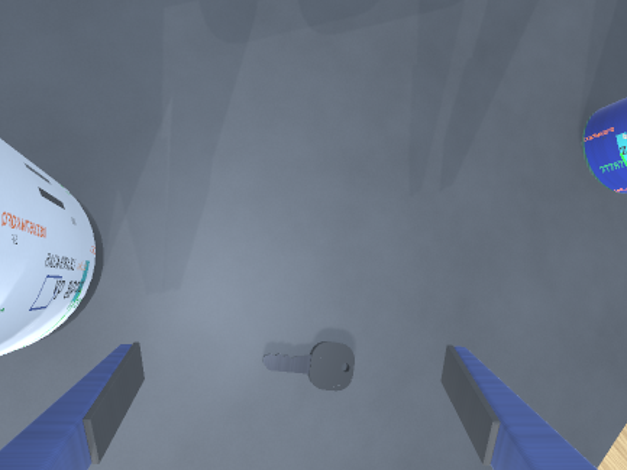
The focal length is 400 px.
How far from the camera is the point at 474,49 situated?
227 millimetres

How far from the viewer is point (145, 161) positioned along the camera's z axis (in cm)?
16.8

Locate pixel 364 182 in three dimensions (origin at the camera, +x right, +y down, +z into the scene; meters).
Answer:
(0.025, -0.025, 0.197)

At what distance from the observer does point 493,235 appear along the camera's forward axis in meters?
0.216

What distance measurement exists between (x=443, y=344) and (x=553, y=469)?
10.6cm

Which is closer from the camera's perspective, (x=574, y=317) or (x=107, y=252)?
(x=107, y=252)

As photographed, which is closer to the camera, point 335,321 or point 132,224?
point 132,224

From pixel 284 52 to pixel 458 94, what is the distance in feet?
0.317

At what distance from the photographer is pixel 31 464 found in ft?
0.291

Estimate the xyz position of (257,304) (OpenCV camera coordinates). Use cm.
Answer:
(-2.5, 3.1, 17.5)

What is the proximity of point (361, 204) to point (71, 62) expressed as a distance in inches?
5.50

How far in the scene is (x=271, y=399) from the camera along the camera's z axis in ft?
0.563

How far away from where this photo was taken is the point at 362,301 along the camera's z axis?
19.0 centimetres

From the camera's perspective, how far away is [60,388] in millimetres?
149

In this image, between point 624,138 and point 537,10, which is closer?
point 624,138

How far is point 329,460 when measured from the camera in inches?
6.92

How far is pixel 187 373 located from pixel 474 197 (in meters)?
0.166
